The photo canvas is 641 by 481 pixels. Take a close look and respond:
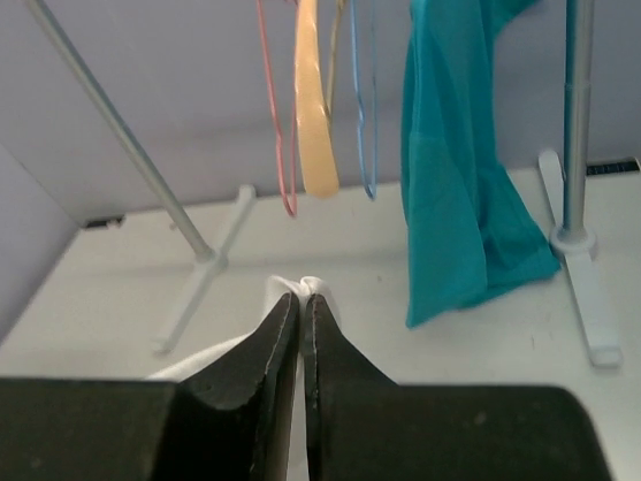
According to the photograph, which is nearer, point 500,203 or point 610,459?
point 610,459

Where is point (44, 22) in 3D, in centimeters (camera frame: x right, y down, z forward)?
(-30.1, -23.7, 49.5)

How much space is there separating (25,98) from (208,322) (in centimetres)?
54.2

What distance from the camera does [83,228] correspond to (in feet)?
3.395

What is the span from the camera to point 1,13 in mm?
716

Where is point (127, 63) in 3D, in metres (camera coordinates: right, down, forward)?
(-0.320, -0.292, 0.750)

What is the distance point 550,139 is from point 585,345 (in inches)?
13.58

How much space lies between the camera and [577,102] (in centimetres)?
44.5

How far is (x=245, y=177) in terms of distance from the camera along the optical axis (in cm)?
89.3

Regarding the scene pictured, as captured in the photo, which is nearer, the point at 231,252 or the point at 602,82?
the point at 602,82

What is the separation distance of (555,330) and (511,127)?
0.330 meters

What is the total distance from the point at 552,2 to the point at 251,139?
0.505 m

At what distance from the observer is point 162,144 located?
34.00 inches

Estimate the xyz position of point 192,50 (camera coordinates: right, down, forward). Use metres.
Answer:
(-0.202, -0.300, 0.717)

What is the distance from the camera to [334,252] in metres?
0.744

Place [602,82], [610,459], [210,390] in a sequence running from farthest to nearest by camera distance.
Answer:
1. [602,82]
2. [610,459]
3. [210,390]

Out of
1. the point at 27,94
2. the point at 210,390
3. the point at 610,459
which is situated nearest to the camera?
the point at 210,390

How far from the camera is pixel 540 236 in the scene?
61.6 cm

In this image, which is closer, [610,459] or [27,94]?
[610,459]

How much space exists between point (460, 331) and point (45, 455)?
0.593 metres

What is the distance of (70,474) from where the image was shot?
0.029 metres

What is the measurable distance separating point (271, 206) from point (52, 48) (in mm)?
447

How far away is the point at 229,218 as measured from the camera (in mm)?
862
